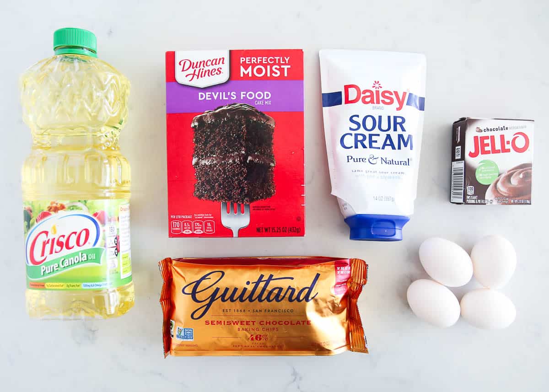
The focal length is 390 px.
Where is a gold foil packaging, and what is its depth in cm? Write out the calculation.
Position in the image: (262, 306)
Opposite edges: (162, 306), (356, 304)
Size in pixels = sqrt((356 - 162)^2 + (306 - 304)^2) = 194 px
Real size: about 19.0 cm
Depth = focal length * real size / size in pixels = 390 * 19.0 / 194 = 38.2 cm
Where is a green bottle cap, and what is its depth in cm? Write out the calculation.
Position in the image: (74, 41)
Opposite edges: (53, 38), (96, 45)
Size in pixels = sqrt((96 - 53)^2 + (45 - 38)^2) = 44 px
Real size: about 4.1 cm
Depth = focal length * real size / size in pixels = 390 * 4.1 / 44 = 36.3 cm
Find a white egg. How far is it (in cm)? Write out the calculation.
Position in the image: (445, 262)
Opposite edges: (422, 244), (469, 280)
Size in pixels = sqrt((469 - 422)^2 + (280 - 244)^2) = 59 px
Real size: about 5.8 cm
Depth = focal length * real size / size in pixels = 390 * 5.8 / 59 = 38.3 cm
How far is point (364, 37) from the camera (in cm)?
41.7
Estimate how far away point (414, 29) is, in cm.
42.0
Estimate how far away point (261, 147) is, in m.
0.388
